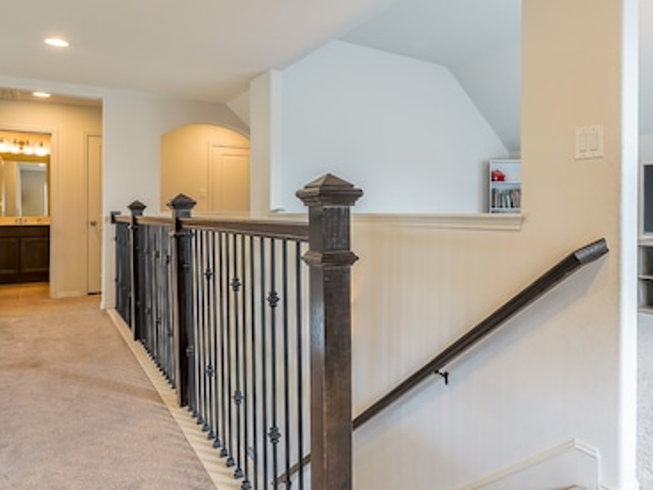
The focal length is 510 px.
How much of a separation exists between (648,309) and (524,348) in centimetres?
380

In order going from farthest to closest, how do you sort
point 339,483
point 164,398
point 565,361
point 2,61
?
point 2,61 → point 164,398 → point 565,361 → point 339,483

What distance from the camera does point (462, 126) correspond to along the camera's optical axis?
236 inches

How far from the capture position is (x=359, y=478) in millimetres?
3254

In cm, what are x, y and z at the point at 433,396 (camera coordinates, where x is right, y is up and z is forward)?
(54, -74, 254)

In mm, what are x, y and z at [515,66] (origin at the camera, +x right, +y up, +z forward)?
(2000, 1888, 5043)

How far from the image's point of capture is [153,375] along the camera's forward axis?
3.14 metres

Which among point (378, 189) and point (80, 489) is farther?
point (378, 189)

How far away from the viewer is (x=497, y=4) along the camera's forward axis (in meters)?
3.83

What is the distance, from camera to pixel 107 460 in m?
2.16

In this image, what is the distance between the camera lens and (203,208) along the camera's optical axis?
650 centimetres

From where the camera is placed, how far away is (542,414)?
188 cm

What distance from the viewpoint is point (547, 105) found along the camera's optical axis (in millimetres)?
1774

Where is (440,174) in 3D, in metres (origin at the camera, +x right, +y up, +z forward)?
(1.36, 0.83, 5.85)

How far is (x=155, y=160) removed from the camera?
18.8 feet

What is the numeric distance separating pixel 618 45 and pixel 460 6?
9.07 ft

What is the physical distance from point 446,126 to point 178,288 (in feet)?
13.4

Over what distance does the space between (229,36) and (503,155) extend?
13.2 ft

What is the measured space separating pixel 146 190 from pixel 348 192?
4.92 meters

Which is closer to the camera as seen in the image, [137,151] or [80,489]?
[80,489]

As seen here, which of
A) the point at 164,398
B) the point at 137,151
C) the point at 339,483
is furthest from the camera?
the point at 137,151

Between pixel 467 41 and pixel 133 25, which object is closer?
pixel 133 25

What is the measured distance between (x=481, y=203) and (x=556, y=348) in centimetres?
469
